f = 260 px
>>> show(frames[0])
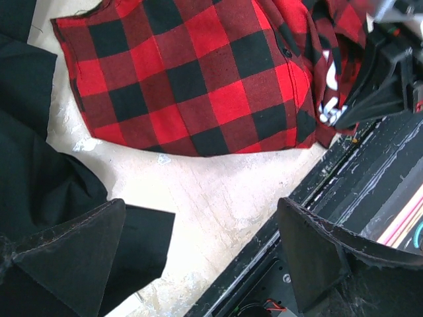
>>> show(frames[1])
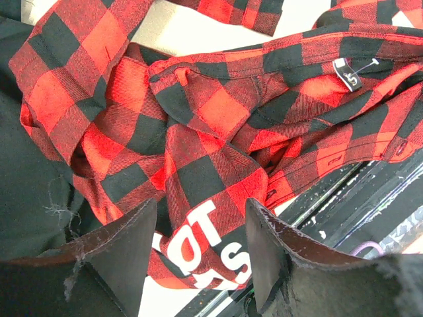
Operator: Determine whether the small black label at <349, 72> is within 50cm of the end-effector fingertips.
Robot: Yes
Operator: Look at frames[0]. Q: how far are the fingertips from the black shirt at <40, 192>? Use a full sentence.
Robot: The black shirt at <40, 192> sits 18.1cm from the gripper's fingertips.
